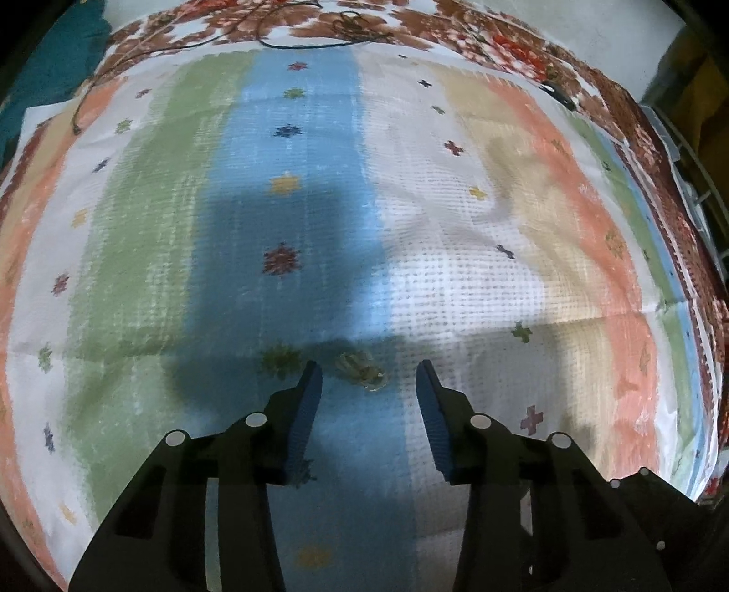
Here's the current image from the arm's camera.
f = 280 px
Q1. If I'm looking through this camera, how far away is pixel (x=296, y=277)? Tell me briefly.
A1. Approximately 0.149 m.

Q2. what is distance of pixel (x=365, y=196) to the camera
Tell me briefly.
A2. That's 0.174 m.

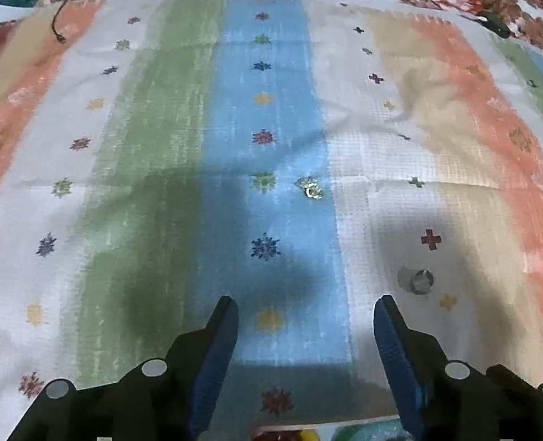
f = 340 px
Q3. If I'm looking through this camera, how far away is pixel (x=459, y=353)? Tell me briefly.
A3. Approximately 0.225 m.

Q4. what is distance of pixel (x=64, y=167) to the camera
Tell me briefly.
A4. That's 0.287 m.

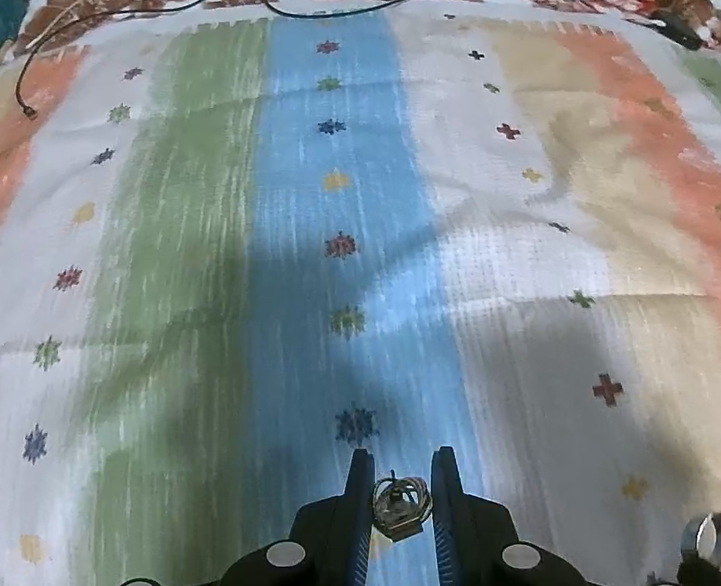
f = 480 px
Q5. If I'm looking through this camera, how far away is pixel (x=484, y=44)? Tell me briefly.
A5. Approximately 0.444 m.

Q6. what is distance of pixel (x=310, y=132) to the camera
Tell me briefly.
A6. That's 0.359 m.

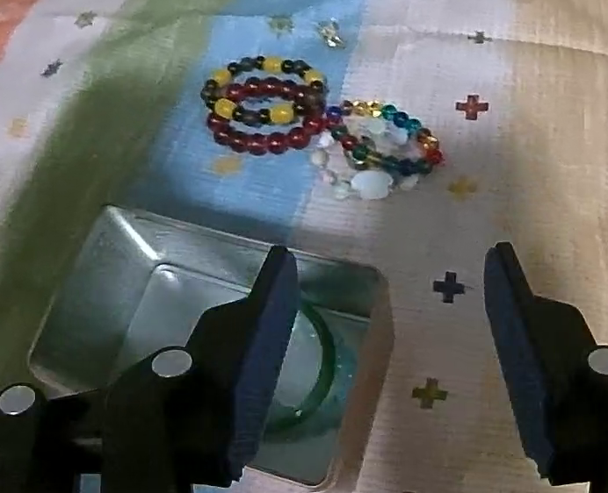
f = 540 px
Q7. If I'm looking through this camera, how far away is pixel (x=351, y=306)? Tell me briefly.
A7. Approximately 0.252 m.

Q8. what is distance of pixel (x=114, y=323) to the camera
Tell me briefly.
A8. That's 0.275 m.

